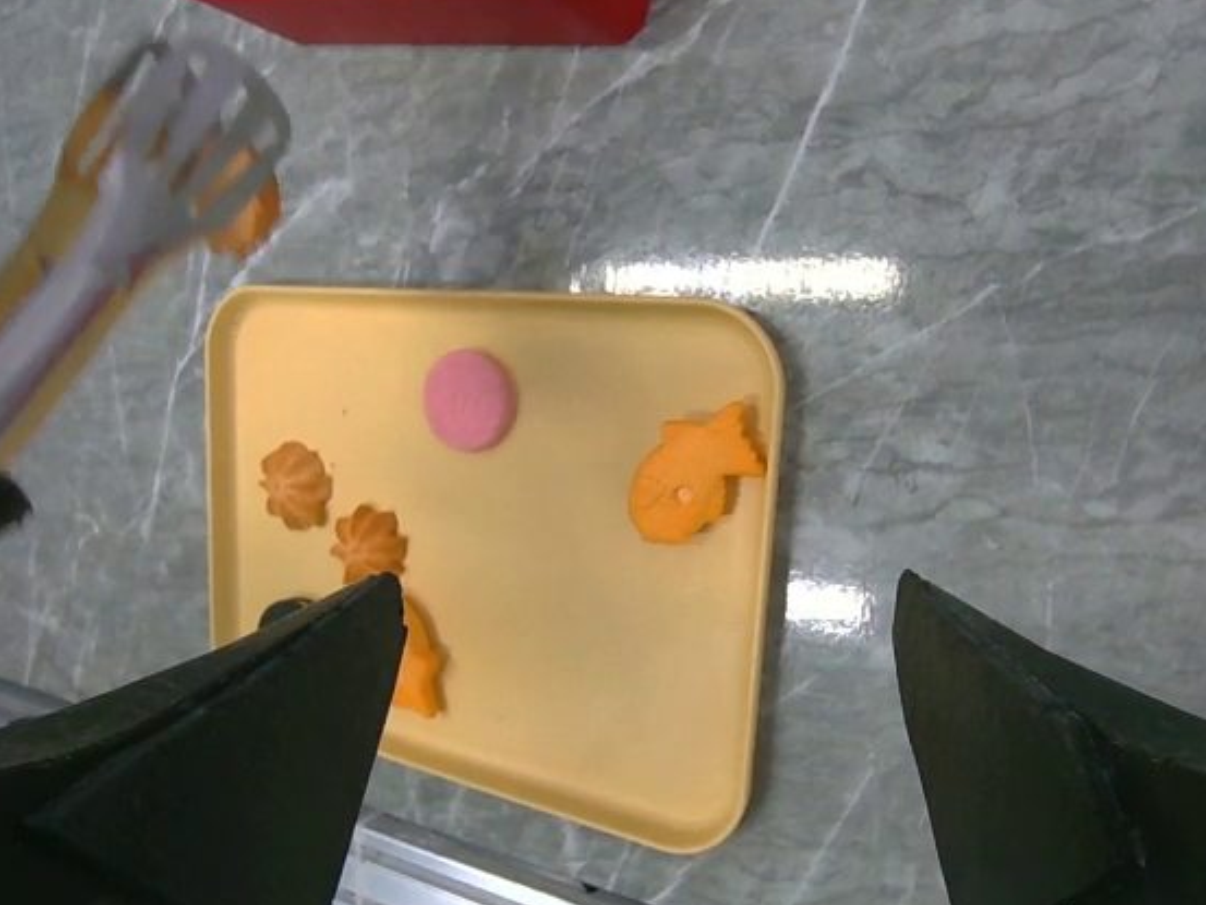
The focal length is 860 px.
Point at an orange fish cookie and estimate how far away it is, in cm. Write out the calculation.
Position in the image: (679, 496)
Endpoints: (635, 525), (742, 422)
Span in pixels = √((742 − 635)² + (525 − 422)²) = 149 px
Physical span ≈ 5.7 cm
Distance = focal length × physical span / span in pixels = 860 × 5.7 / 149 = 32.9 cm
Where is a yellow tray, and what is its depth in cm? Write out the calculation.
Position in the image: (605, 650)
Endpoints: (468, 783), (501, 295)
Span in pixels = √((501 − 468)² + (783 − 295)²) = 489 px
Physical span ≈ 22.2 cm
Distance = focal length × physical span / span in pixels = 860 × 22.2 / 489 = 39.0 cm
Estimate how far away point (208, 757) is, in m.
0.089
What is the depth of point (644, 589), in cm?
35.1
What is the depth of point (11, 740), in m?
0.078
